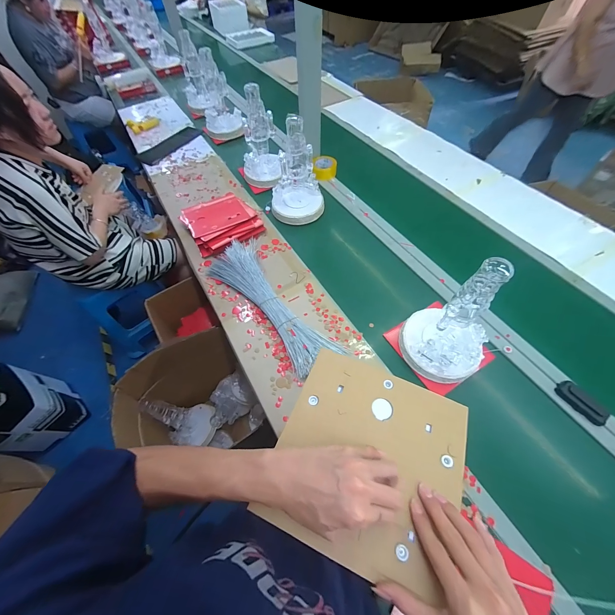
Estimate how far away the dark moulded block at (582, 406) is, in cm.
64.5
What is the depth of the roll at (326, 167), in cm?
117.4
